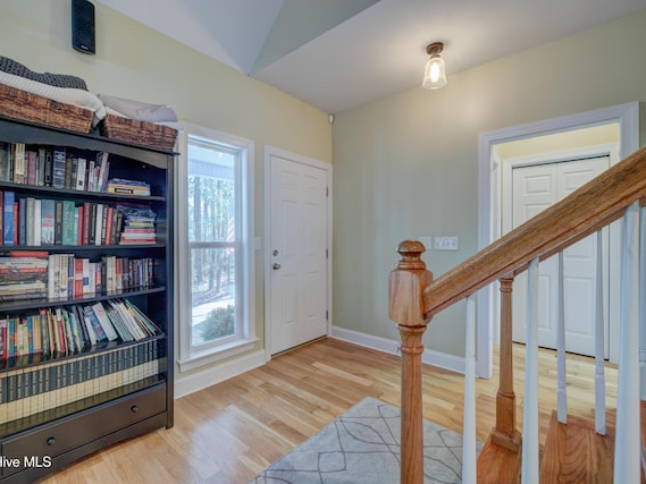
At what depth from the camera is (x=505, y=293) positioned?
4.46 ft

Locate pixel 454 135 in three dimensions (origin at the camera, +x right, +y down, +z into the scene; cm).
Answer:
(114, -93, 274)

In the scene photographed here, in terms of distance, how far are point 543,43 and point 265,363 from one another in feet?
11.1

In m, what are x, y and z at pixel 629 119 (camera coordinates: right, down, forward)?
(1.97, -0.79, 2.06)

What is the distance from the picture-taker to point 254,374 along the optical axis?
2612mm

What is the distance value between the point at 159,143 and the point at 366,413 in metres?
2.14

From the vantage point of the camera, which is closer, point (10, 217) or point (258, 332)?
point (10, 217)

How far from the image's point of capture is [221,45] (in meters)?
2.43

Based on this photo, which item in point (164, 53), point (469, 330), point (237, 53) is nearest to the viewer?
point (469, 330)

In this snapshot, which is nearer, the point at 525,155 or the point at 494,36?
the point at 494,36

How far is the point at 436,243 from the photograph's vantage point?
2838 millimetres

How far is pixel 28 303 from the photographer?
141 centimetres

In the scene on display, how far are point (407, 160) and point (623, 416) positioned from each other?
271 cm

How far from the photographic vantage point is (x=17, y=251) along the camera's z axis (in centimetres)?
147

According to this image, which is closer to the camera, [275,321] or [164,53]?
[164,53]

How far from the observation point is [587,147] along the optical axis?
3102mm

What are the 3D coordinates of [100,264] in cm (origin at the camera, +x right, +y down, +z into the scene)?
(-129, 13, 172)

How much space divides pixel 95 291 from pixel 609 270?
4047 millimetres

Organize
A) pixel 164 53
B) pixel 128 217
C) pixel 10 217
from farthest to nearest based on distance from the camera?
pixel 164 53, pixel 128 217, pixel 10 217

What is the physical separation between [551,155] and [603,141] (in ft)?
1.32

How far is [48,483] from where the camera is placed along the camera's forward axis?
142cm

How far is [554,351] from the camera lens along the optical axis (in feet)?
10.5

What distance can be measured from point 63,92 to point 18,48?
542 millimetres
